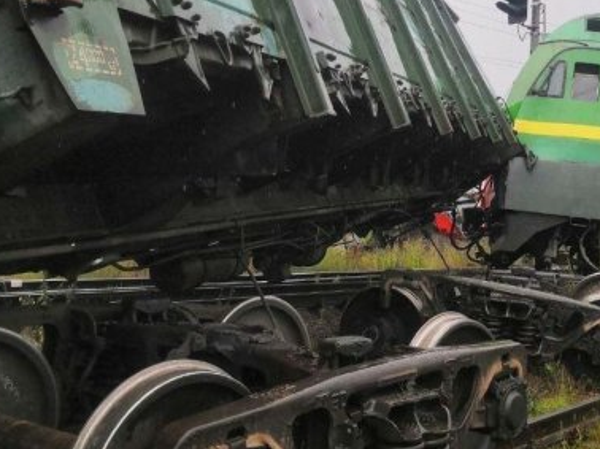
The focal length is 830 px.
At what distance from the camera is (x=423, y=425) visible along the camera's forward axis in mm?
3025

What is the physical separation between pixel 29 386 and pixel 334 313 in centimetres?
452

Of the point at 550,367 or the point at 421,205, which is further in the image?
the point at 421,205

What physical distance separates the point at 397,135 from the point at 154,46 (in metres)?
2.92

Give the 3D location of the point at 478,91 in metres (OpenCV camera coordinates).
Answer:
(1.70, -1.27, 7.69)

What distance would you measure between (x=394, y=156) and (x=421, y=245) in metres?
10.4

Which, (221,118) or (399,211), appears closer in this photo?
(221,118)

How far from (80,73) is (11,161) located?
29 centimetres

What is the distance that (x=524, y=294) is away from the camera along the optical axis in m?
5.24

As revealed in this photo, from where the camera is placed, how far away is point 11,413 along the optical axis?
3.38 meters

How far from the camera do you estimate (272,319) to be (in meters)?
4.83

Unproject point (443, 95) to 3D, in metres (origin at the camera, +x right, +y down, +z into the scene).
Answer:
(1.06, -0.95, 6.01)

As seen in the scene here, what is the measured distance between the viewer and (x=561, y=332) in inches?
216

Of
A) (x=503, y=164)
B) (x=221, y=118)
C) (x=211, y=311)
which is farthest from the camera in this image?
(x=503, y=164)

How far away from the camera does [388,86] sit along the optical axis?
4.13m

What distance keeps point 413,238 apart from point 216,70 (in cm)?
1431

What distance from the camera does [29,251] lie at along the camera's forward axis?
113 inches

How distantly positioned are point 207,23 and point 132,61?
449 millimetres

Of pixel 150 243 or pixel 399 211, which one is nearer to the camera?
pixel 150 243

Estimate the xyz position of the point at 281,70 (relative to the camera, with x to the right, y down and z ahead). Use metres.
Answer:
(-0.07, -0.58, 3.14)

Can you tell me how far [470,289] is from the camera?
17.8 feet

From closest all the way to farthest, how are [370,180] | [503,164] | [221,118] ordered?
[221,118]
[370,180]
[503,164]

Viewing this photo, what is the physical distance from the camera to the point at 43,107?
6.61 ft
